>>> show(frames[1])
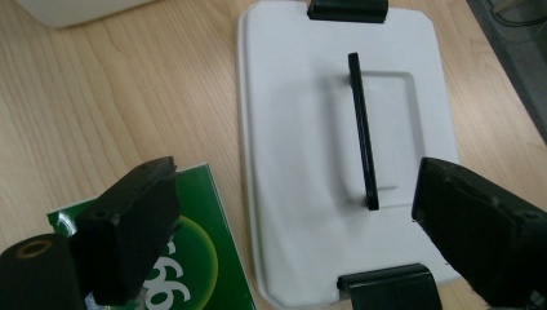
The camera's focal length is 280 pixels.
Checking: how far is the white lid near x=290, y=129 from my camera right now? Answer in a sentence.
The photo places the white lid near x=290, y=129 at a depth of 20.7 cm.
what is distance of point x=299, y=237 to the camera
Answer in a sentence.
The range from the camera to point x=299, y=237 is 19.5 cm.
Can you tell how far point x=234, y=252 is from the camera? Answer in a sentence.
The distance between the lens and point x=234, y=252 is 14.0 cm.
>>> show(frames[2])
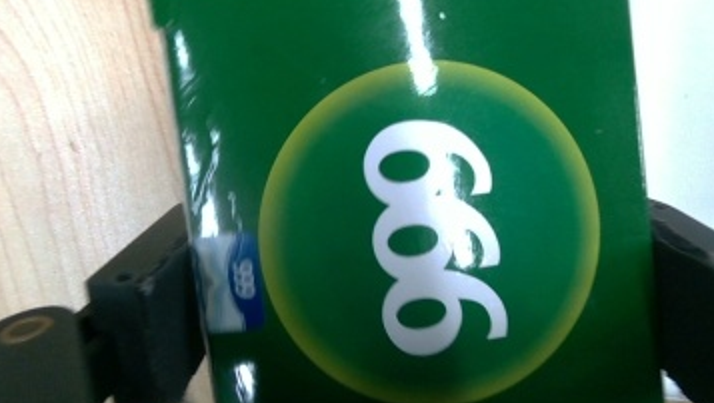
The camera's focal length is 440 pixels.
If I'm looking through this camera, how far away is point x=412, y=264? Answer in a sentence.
Point x=412, y=264 has a depth from the camera of 6.8 cm.
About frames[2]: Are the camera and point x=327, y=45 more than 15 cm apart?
No.
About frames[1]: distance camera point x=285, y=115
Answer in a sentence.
The distance between the lens and point x=285, y=115 is 20.7 cm.
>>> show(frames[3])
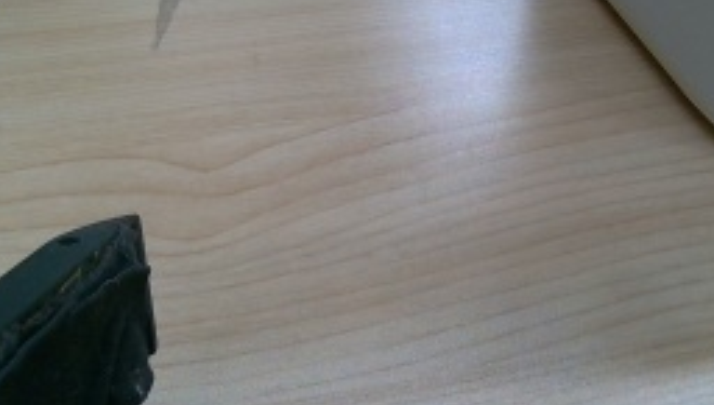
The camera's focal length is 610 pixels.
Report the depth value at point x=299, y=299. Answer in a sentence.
Point x=299, y=299 appears at a camera distance of 14.0 cm.
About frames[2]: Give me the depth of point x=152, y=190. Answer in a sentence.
The range from the camera to point x=152, y=190 is 14.2 cm.
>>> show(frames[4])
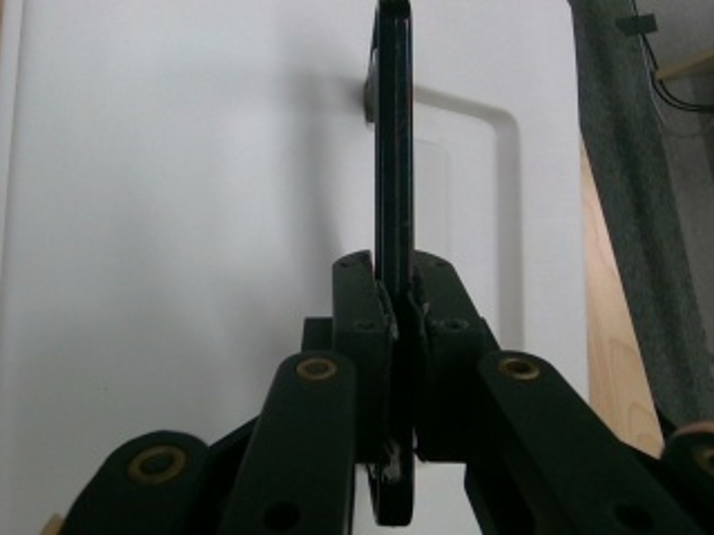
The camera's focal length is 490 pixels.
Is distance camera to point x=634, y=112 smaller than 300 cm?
Yes.
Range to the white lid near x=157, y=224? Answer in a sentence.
The camera is separated from the white lid near x=157, y=224 by 17.9 cm.
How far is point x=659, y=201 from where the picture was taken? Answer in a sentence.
The depth of point x=659, y=201 is 121.1 cm.
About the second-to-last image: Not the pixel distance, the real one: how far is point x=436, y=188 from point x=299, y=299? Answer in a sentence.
As the crow flies, point x=436, y=188 to point x=299, y=299 is 4.9 cm.
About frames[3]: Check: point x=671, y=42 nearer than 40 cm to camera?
Yes.
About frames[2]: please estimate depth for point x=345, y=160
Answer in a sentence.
The range from the camera to point x=345, y=160 is 6.7 cm.
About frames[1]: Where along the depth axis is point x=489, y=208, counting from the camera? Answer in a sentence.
Point x=489, y=208 sits 6.4 cm from the camera.
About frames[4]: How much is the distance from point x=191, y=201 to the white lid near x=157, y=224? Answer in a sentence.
The distance from point x=191, y=201 to the white lid near x=157, y=224 is 1.5 cm.
